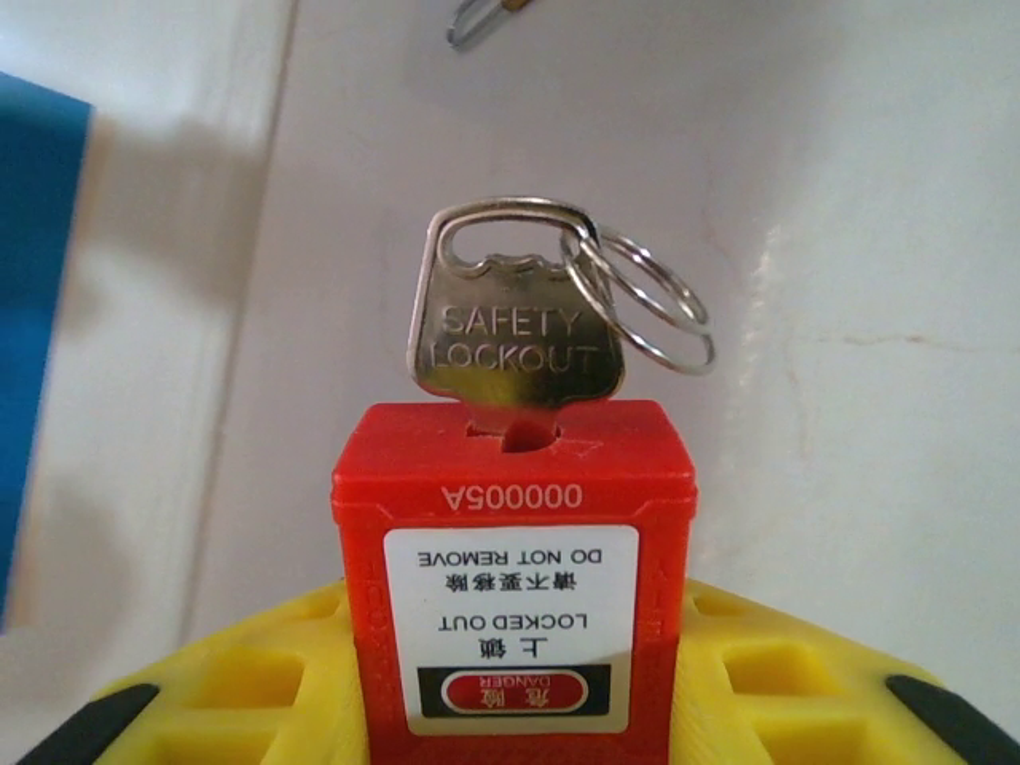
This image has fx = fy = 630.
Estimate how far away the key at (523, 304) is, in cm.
7.2
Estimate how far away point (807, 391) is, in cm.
18.7
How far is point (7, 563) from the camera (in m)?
0.478
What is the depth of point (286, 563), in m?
0.425
